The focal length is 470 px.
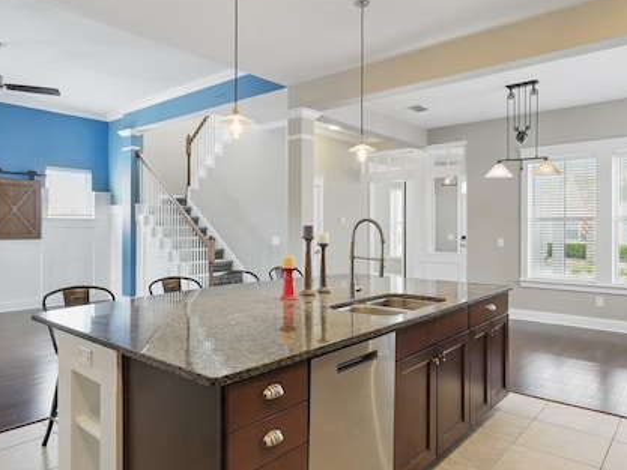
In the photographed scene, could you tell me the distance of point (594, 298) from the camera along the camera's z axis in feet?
20.8

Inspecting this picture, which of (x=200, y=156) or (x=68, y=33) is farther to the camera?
(x=200, y=156)

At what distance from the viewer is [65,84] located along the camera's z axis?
20.8ft

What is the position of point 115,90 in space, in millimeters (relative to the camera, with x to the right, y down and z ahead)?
(-2872, -2087, 6685)

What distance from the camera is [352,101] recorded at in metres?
4.80

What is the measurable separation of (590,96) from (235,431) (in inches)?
246

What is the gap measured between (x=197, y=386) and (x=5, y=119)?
24.2 feet

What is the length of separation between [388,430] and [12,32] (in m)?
4.94

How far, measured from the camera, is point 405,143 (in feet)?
24.3

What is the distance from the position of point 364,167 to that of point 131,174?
4.14m

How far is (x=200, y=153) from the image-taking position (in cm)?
816

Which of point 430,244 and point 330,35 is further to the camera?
point 430,244

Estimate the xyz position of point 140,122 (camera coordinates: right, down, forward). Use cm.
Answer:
(-277, -180, 742)

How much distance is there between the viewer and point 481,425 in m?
3.28

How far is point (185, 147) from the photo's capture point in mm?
8785

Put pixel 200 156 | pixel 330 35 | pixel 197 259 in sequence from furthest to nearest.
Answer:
pixel 200 156 > pixel 197 259 > pixel 330 35

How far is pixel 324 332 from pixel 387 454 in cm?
71

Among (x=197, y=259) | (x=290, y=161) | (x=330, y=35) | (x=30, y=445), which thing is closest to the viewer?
(x=30, y=445)

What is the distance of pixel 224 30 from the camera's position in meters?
3.84

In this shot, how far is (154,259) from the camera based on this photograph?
730 cm

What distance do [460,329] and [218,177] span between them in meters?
5.99

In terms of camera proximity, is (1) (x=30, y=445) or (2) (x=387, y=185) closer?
(1) (x=30, y=445)

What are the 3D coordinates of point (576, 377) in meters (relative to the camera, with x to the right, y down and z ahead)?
(2.34, 1.27, 4.32)
